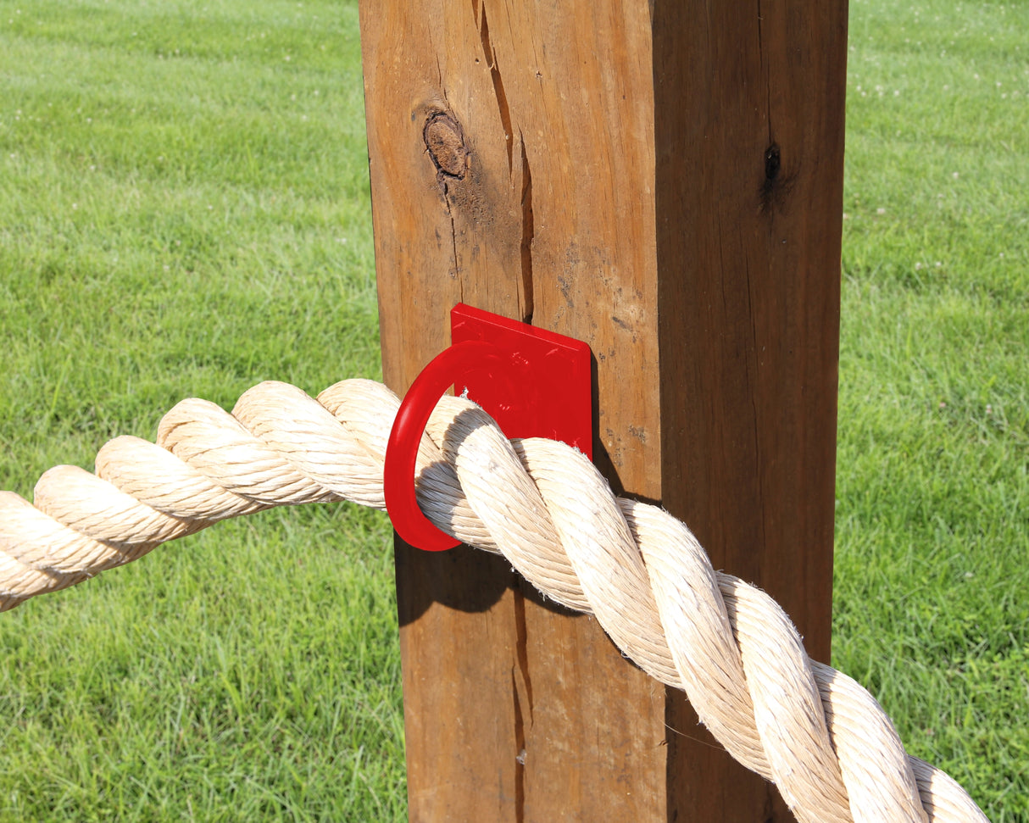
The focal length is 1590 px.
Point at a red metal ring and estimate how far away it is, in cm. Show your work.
Position in the image: (412, 439)
Opposite edges: (399, 534), (455, 345)
Span in the image = sqrt((455 - 399)**2 + (534 - 345)**2) = 197 px
Real span ~ 8.9 cm
Distance from the camera = focal length * real span / span in the image = 1590 * 8.9 / 197 = 71.8 cm
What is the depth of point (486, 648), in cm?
82.8
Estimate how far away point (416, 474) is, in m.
0.731
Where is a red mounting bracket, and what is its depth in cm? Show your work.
Position in the image: (503, 390)
Opposite edges: (386, 491), (565, 336)
Span in the image = sqrt((565 - 386)**2 + (491 - 336)**2) = 237 px
Real span ~ 11.2 cm
Distance from the camera = focal length * real span / span in the image = 1590 * 11.2 / 237 = 75.1 cm
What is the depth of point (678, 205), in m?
0.710
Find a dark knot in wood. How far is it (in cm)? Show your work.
Position in the image: (447, 145)
Opposite edges: (436, 112), (459, 179)
Span in the image = sqrt((459 - 436)**2 + (179 - 112)**2) = 71 px
Real span ~ 3.4 cm
Distance from the camera = focal length * real span / span in the image = 1590 * 3.4 / 71 = 76.1 cm
